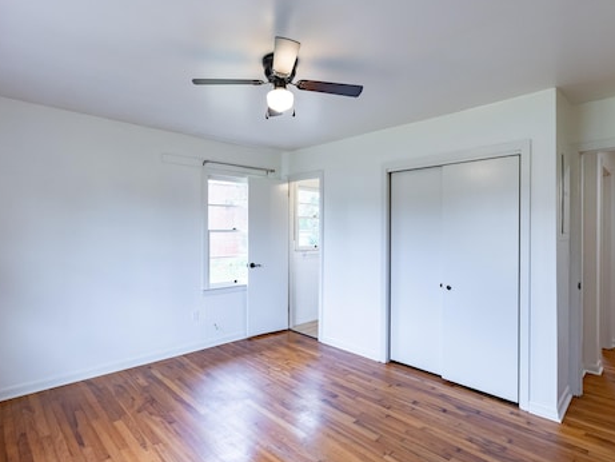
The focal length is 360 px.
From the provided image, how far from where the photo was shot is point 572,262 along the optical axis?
3.06 meters

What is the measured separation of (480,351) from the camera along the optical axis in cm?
318

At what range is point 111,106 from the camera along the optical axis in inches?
122

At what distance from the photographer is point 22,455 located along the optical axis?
222 centimetres

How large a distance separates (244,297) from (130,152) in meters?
2.17

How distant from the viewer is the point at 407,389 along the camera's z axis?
3.25 meters

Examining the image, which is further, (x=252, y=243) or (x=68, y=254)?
(x=252, y=243)

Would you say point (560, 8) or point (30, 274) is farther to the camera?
point (30, 274)

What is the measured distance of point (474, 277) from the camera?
3.20m

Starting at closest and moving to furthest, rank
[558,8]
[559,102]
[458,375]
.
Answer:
[558,8] < [559,102] < [458,375]

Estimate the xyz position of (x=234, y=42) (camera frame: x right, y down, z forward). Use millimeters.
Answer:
(-413, -1057, 2010)

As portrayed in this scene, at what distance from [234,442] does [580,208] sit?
3.28 metres

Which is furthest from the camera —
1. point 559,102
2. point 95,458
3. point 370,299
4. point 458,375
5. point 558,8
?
point 370,299

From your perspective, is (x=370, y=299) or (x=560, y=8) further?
(x=370, y=299)

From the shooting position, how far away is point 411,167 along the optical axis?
11.9ft

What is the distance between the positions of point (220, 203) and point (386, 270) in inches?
84.7

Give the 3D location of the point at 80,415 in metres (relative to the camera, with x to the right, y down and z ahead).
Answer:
(-1.71, 1.39, 2.72)

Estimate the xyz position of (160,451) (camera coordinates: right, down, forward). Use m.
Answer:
(-0.93, 1.40, 2.30)

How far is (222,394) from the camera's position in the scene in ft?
10.2

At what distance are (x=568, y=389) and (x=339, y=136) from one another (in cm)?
317

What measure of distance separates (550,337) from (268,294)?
313 centimetres

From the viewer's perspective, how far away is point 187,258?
4081 mm

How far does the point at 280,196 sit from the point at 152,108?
2.13 meters
